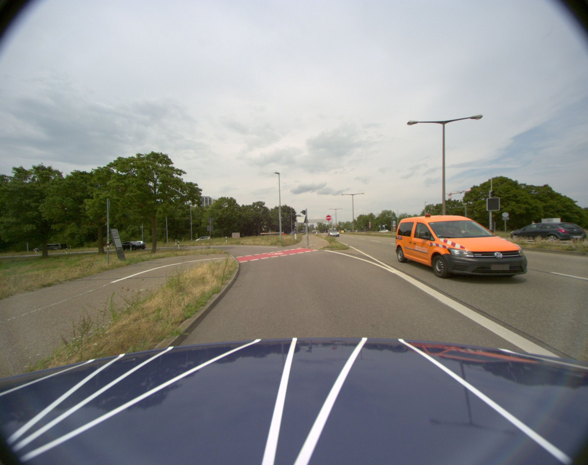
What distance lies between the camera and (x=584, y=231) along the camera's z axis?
1283 centimetres

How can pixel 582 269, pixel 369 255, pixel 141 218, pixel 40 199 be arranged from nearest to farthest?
pixel 582 269
pixel 369 255
pixel 141 218
pixel 40 199

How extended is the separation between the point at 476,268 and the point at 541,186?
66.8m

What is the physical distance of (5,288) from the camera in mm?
6433

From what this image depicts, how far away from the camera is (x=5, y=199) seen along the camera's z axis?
24.5 m

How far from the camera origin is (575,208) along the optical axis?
167ft

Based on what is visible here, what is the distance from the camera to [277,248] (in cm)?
2145

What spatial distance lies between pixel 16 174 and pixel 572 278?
50835 mm

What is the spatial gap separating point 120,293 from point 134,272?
4.08m

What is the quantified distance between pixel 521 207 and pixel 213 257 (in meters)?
55.4

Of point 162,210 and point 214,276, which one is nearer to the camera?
point 214,276

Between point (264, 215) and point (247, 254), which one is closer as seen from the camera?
point (247, 254)

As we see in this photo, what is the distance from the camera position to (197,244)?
118ft

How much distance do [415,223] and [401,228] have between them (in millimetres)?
521

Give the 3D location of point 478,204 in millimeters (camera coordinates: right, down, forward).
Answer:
(39016, -6474, 43859)

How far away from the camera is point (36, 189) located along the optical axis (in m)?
26.4

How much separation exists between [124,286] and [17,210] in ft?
118

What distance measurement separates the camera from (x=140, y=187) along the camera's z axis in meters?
18.4

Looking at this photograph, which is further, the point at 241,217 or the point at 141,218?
the point at 241,217

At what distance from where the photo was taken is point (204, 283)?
657 centimetres

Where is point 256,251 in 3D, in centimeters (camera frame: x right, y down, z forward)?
(-384, 160, 2056)

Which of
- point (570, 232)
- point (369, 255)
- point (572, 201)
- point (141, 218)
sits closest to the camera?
point (369, 255)

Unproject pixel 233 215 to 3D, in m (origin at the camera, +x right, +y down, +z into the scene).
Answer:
(-18.11, -5.75, 60.28)
